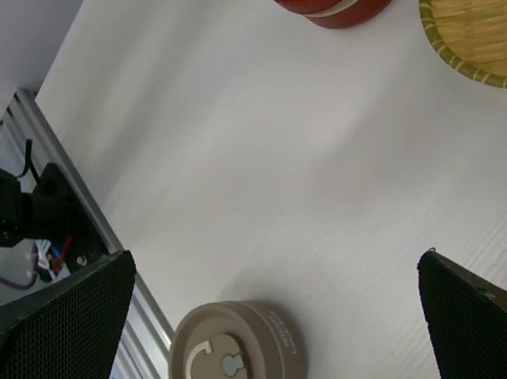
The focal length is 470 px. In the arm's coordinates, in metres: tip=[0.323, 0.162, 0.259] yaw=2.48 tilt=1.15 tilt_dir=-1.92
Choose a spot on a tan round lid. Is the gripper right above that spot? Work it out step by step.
Tan round lid: pixel (239, 359)
Going straight down, the gripper lands at: (464, 271)
Gap right in the image ≈ -0.169 m
Gap up in the image ≈ -0.072 m
Image right, in the arm's axes = (cos(yaw), sin(yaw)) = (cos(2.48), sin(2.48)) = (-0.789, 0.614)
Image up, in the arm's axes = (-sin(yaw), cos(yaw)) = (-0.614, -0.789)
Move = gap right * image right + gap up * image up = -0.169 * (-0.789, 0.614) + (-0.072) * (-0.614, -0.789) = (0.178, -0.047) m
Goal = tip + move = (0.323, 0.162) + (0.178, -0.047) = (0.501, 0.115) m
Distance to move = sqrt(0.178^2 + (-0.047)^2) = 0.184 m
Lined up (within 0.02 m)? 0.184 >= 0.02, so no
